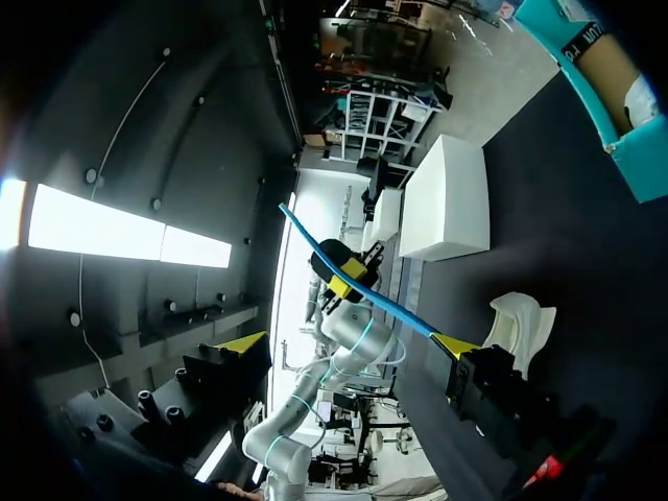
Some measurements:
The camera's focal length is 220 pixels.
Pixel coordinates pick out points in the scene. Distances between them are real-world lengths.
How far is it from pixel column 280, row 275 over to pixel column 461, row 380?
494.4 cm.

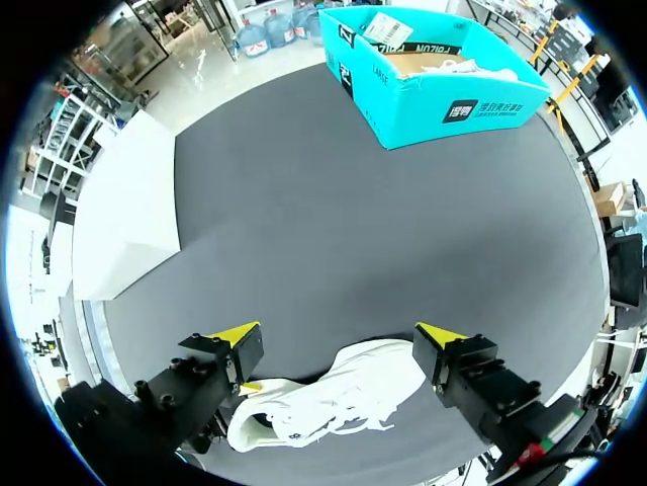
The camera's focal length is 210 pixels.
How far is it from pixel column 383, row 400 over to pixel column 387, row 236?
21.8 cm.

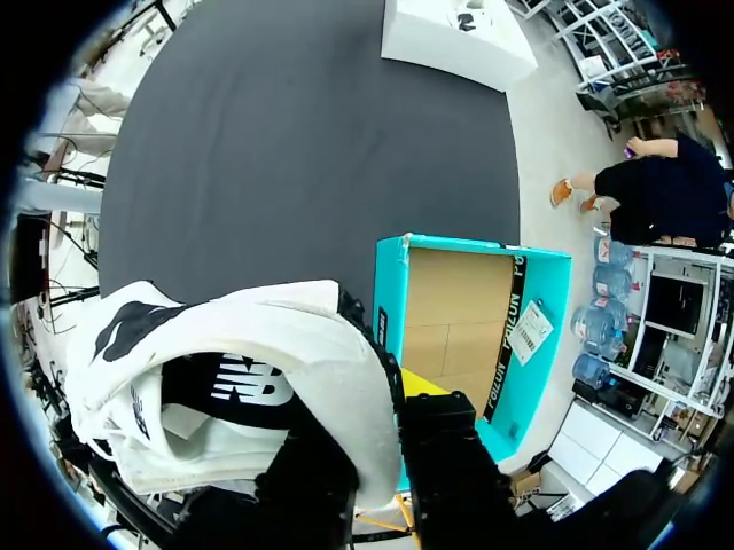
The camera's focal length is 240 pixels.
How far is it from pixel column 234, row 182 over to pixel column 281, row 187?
8.8 cm.

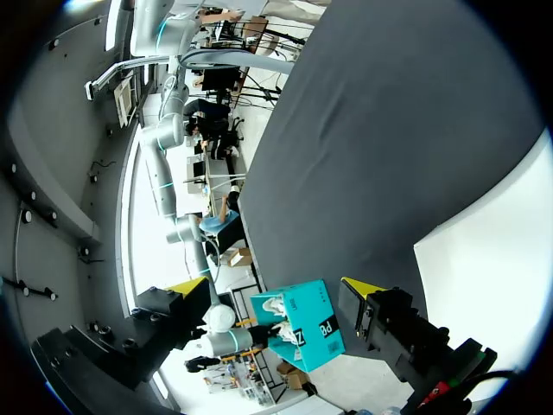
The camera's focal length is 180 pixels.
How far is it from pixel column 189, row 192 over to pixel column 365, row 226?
374.7 cm.

